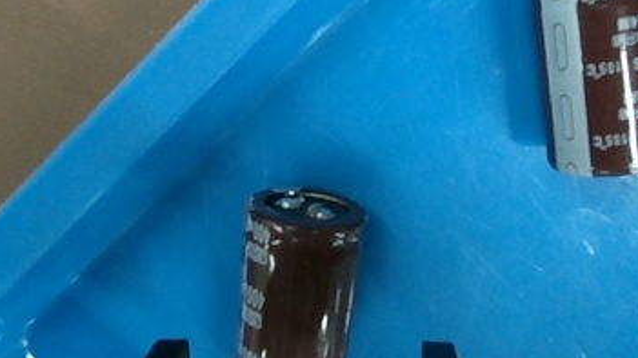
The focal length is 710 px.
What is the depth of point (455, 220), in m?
0.191
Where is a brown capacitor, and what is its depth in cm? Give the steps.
Position in the image: (299, 318)
Opposite edges: (242, 315), (350, 328)
Span in the image = √((350 − 242)² + (328 − 315)²) = 109 px
True span ≈ 2.7 cm
Depth = focal length × true span ÷ span in the image = 710 × 2.7 ÷ 109 = 17.6 cm
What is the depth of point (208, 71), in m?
0.151
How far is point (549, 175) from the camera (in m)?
0.188
